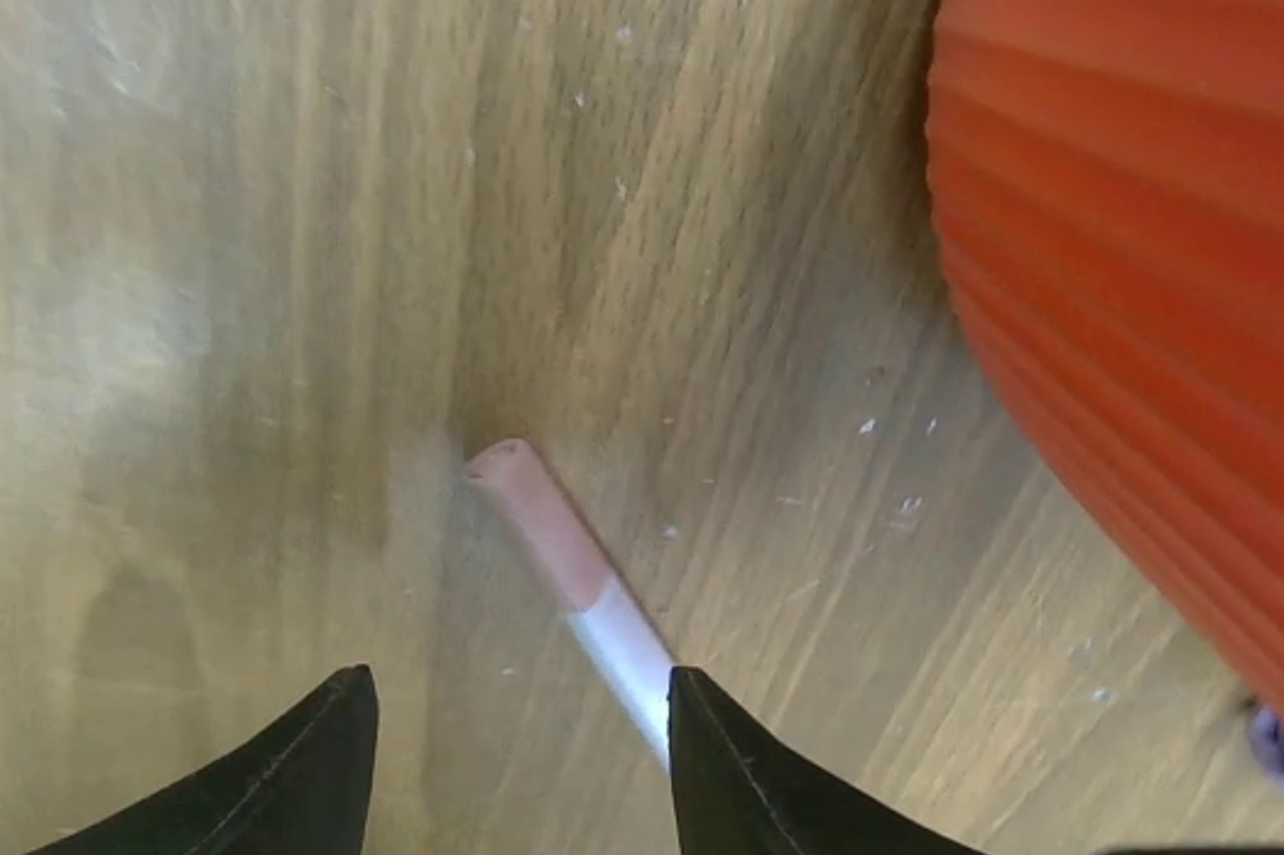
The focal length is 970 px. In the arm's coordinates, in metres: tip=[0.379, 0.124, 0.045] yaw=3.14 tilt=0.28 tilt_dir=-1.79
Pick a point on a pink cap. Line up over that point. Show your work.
Pink cap: pixel (564, 564)
Spot straight below the gripper: (512, 569)
Error right in the picture ≈ 0.009 m
Error up in the picture ≈ 0.001 m
Picture right, in the arm's axes = (cos(yaw), sin(yaw)) = (cos(3.14), sin(3.14)) = (-1.000, 0.002)
Picture up, in the arm's axes = (-sin(yaw), cos(yaw)) = (-0.002, -1.000)
Move = error right * picture right + error up * picture up = 0.009 * (-1.000, 0.002) + 0.001 * (-0.002, -1.000) = (-0.009, -0.001) m
New position = tip + move = (0.379, 0.124) + (-0.009, -0.001) = (0.370, 0.123) m
Distance to move = sqrt((-0.009)^2 + (-0.001)^2) = 0.009 m
Lined up to begin with (within 0.02 m)? 0.009 < 0.02, so yes
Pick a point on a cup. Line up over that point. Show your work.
Cup: pixel (1165, 285)
Spot straight below the gripper: (512, 569)
Error right in the picture ≈ 0.050 m
Error up in the picture ≈ 0.076 m
Picture right, in the arm's axes = (cos(yaw), sin(yaw)) = (cos(3.14), sin(3.14)) = (-1.000, 0.002)
Picture up, in the arm's axes = (-sin(yaw), cos(yaw)) = (-0.002, -1.000)
Move = error right * picture right + error up * picture up = 0.050 * (-1.000, 0.002) + 0.076 * (-0.002, -1.000) = (-0.050, -0.076) m
New position = tip + move = (0.379, 0.124) + (-0.050, -0.076) = (0.329, 0.048) m
Distance to move = sqrt((-0.050)^2 + (-0.076)^2) = 0.091 m
Lined up to begin with (within 0.02 m)? 0.091 >= 0.02, so no
